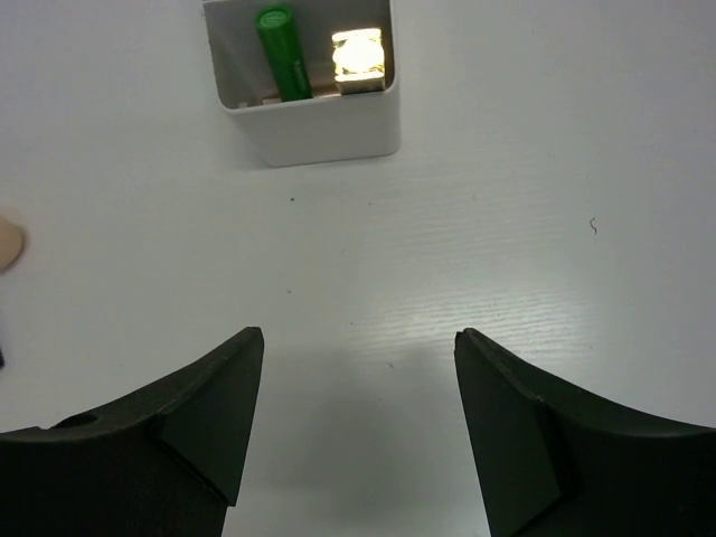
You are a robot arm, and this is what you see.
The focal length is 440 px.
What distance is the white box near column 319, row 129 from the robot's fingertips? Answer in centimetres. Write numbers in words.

Fourteen centimetres

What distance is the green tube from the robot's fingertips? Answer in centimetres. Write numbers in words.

Sixteen centimetres

